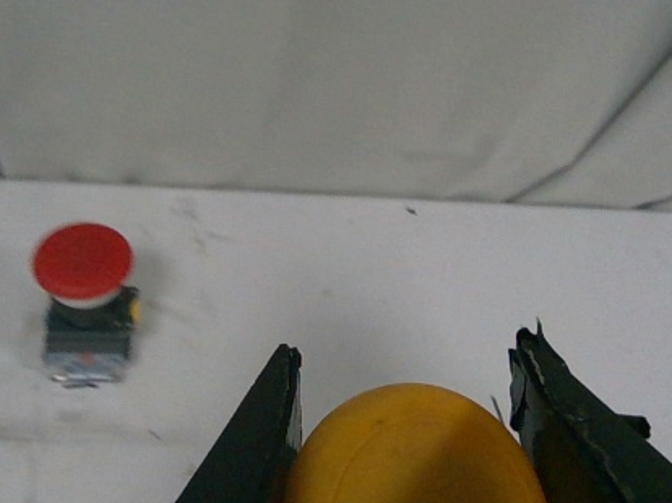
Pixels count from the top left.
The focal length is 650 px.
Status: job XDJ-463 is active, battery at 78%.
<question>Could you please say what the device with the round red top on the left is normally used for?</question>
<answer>Stopping a machine in an emergency</answer>
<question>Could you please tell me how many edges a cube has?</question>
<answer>A cube has 12 edges.</answer>
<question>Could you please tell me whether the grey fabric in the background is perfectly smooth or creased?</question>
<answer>Creased in places</answer>
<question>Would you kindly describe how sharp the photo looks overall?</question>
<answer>Rather soft and slightly blurry</answer>
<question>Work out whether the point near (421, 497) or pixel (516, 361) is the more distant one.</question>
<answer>Pixel (516, 361)</answer>
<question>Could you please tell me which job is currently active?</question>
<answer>The active job is XDJ-463.</answer>
